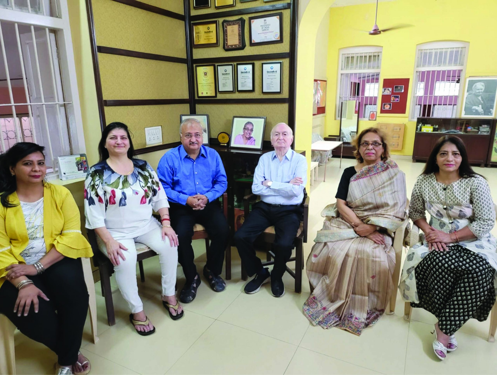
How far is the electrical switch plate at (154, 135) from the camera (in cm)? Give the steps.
Opposite edges: (153, 126), (153, 145)
Real size ≈ 17.9 cm
Size in the image = 145 - 126 = 19 px
Focal length ≈ 340 px
Depth = focal length × real size / size in the image = 340 × 17.9 / 19 = 320.3 cm
